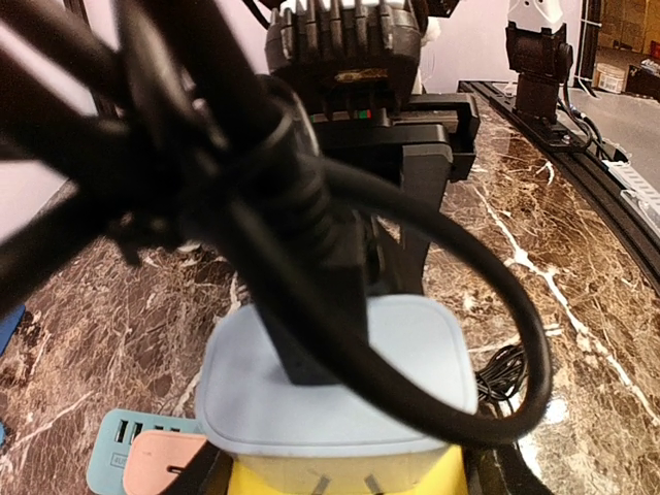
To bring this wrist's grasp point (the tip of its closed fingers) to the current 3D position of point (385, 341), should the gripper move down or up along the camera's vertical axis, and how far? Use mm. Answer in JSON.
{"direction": "up", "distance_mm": 39}

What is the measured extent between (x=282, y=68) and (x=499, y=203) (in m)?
0.281

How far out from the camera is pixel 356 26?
0.063 meters

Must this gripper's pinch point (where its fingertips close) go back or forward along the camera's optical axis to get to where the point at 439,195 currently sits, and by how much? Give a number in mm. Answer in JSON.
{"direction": "forward", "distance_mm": 42}

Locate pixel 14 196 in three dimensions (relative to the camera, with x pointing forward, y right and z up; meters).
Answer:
(0.403, -0.477, 0.081)

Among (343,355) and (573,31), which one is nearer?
(343,355)

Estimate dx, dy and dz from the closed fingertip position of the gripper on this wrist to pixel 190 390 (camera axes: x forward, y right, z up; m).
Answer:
(0.101, -0.082, -0.032)

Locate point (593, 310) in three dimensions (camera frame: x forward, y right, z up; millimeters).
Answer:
(194, 190, -43)

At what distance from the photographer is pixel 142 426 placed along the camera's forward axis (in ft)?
0.487

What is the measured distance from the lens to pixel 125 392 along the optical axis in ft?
0.633

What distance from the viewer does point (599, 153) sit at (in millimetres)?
354

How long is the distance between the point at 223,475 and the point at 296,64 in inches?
3.79

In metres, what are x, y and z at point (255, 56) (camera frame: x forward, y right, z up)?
(0.577, -0.121, 0.353)

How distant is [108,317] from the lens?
0.803ft

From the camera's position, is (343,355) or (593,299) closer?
(343,355)

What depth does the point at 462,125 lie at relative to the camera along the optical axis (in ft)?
0.462

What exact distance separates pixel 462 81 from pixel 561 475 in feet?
2.218

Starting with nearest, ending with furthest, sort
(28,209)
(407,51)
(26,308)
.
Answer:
(407,51)
(26,308)
(28,209)

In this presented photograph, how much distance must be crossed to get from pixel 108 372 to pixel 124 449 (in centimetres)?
8.6

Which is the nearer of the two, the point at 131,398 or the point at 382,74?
the point at 382,74

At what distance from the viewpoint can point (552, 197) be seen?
0.296 m

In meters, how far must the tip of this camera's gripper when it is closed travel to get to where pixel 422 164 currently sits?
0.103

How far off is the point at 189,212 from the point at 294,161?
13 millimetres

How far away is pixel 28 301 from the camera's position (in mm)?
271

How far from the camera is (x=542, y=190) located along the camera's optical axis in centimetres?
30.6

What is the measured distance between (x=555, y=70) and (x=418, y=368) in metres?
0.480

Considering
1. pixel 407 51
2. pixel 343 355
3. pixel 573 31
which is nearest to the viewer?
pixel 343 355
